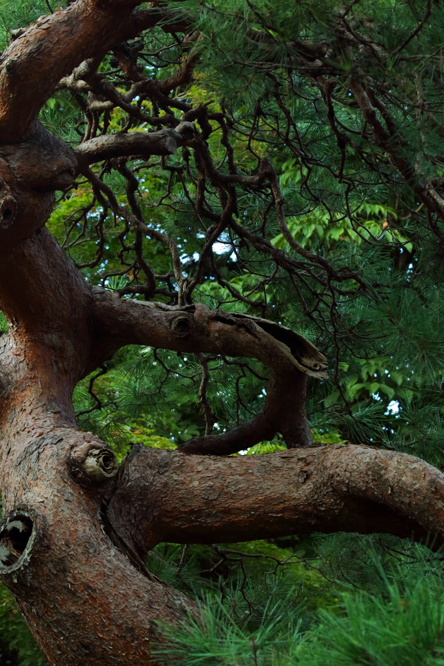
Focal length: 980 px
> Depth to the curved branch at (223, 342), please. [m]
About 2.1 m.
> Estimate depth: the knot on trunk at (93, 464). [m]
It's roughly 1.8 m from the lens.
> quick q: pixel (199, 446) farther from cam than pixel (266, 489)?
yes
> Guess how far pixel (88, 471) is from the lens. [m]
About 1.8 m from the camera.
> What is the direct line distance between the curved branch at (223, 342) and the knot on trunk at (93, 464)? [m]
I'd say 0.4 m.
